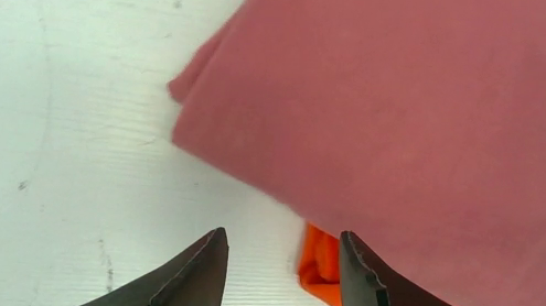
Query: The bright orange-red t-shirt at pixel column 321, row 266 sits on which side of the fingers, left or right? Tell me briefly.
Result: Right!
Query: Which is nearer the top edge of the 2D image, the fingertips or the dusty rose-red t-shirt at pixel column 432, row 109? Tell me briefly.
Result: The dusty rose-red t-shirt at pixel column 432, row 109 is closer to the top edge than the fingertips.
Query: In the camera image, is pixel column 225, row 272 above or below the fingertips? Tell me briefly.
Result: Pixel column 225, row 272 appears below the fingertips in the camera image.
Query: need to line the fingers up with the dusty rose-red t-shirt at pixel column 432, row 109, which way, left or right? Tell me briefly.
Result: Should be right.
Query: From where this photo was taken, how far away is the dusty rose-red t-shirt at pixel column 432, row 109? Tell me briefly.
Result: 9.2 in, roughly.
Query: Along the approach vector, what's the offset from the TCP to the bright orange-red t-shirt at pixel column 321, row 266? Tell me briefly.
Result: Roughly 1.8 in.
